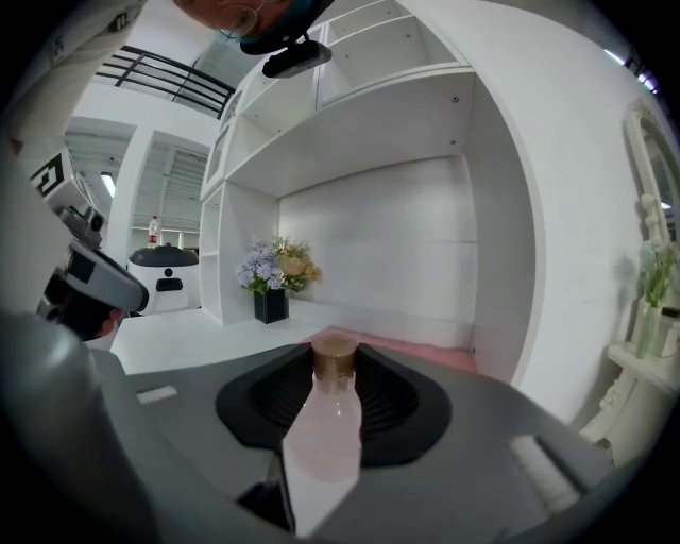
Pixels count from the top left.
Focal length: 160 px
From the lens, pixel (x=461, y=241) is about 44.5 cm away.
The picture puts the brown cap at (x=334, y=359) at a depth of 9.1 cm.
From where the picture was taken, pixel (x=256, y=163) is about 49.9 cm away.
Along the camera's viewing axis, pixel (x=425, y=173) is 48.4 cm out.
Pixel (x=459, y=238) has a depth from the camera of 44.7 cm.
